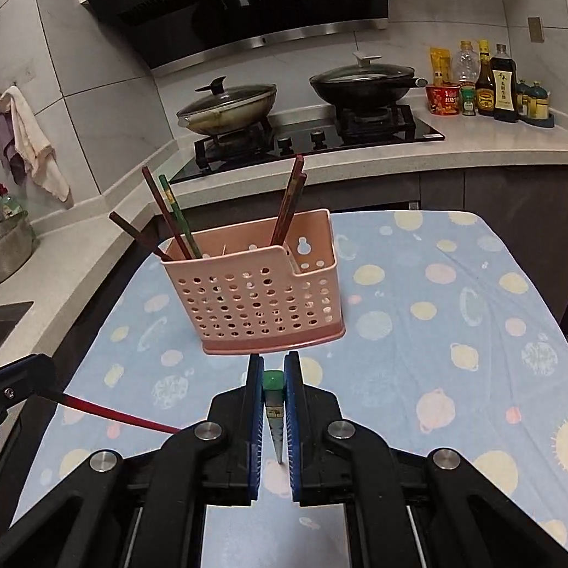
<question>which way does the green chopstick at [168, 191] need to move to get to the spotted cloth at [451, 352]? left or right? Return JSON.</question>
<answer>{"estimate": "right"}</answer>
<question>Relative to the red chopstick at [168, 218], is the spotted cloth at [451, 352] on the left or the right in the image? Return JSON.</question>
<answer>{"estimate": "right"}</answer>
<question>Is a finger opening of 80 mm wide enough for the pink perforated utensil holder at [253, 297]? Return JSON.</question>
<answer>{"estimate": false}</answer>
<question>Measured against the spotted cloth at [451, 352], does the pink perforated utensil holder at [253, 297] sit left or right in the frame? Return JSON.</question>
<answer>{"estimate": "left"}</answer>
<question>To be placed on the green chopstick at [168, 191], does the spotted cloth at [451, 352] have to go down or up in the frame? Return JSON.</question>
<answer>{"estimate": "up"}</answer>
